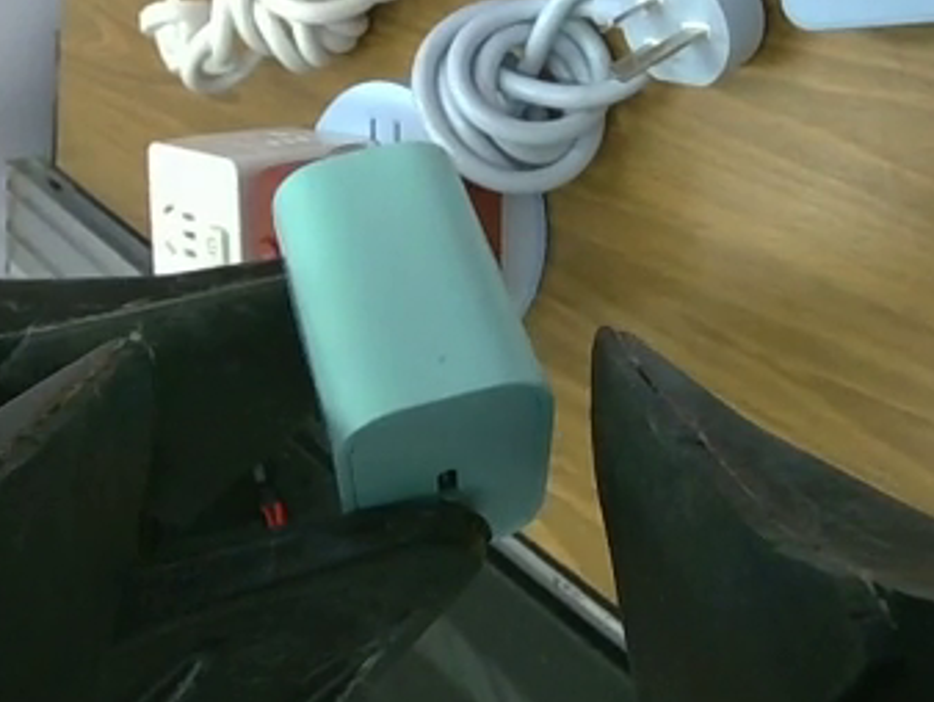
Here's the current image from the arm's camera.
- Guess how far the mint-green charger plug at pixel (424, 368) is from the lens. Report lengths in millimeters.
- 130 millimeters
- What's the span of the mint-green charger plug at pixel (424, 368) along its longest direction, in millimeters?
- 48 millimeters
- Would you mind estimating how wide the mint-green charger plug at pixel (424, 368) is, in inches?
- 1.0 inches
